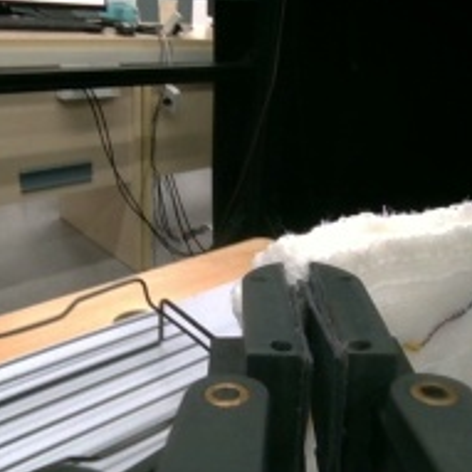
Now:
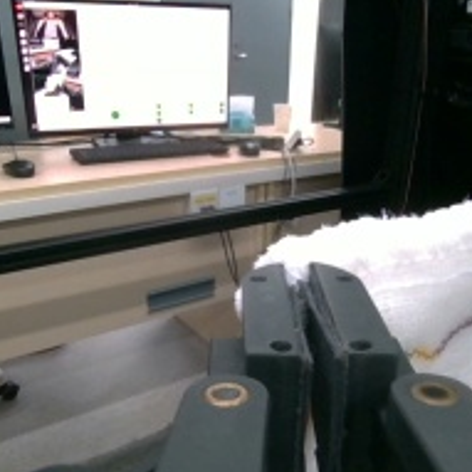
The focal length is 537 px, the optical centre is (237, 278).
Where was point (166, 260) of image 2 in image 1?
[38, 138]
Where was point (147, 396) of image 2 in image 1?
[26, 286]
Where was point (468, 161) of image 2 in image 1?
[333, 48]
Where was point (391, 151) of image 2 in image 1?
[260, 32]
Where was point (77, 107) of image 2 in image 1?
out of view
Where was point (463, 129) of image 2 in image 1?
[328, 14]
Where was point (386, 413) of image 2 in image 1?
on the gripper
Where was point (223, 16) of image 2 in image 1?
out of view
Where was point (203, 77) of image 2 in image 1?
out of view
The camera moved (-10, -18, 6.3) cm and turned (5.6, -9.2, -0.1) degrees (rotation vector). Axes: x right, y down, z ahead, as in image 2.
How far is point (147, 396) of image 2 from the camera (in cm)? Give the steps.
Match in image 1: (26, 286)
Lens distortion: small
Without the rotation = (26, 286) rotated by (-5.6, 9.2, 0.1) degrees = (119, 337)
Shift in y = 337 - 396 = -59 px
Pixels from centre = 337 - 278 = 59 px
Depth = (focal length * move down - pixels from centre * move ahead) / shift = (537 * (-18) - 59 * 6.3) / (-59) = (-9666 - 371.7) / (-59) = -10037.7 / (-59) = 170.1 cm
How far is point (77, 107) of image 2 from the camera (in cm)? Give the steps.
Match in image 1: out of view, so can't triangulate
Estimated depth: about 148.0 cm
